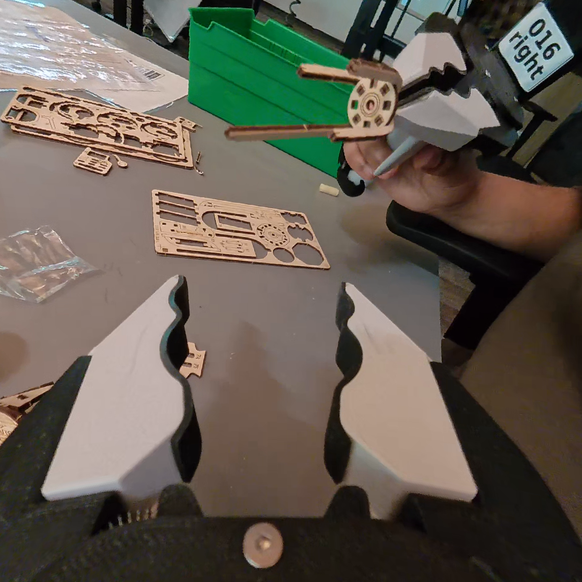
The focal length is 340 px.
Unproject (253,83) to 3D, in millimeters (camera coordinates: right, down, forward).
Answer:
(-51, -265, 454)

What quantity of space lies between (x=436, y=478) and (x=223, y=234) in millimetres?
283

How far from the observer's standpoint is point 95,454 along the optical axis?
6.2 cm

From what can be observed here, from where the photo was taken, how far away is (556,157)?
1.95 m

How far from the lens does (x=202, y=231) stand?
0.31 meters

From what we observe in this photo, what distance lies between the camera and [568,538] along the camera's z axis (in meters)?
0.06

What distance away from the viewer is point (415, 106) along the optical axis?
0.540ft

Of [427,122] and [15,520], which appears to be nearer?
[15,520]

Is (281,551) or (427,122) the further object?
(427,122)

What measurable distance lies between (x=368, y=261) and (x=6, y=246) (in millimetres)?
319

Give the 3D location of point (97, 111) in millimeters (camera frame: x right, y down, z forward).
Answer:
(-217, -197, 376)

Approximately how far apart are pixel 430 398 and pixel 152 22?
3.88m

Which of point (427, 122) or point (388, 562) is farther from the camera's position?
point (427, 122)

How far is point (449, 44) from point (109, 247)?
0.837 feet

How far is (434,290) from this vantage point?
39.2 cm

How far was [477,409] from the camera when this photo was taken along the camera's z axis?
79 millimetres

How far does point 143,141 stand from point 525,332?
398 millimetres

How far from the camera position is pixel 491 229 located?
365 mm

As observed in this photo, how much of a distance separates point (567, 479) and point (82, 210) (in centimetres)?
36.3

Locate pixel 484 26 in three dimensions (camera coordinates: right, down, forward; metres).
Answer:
(0.833, -1.142, 1.628)

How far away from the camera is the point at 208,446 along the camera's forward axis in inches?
7.17
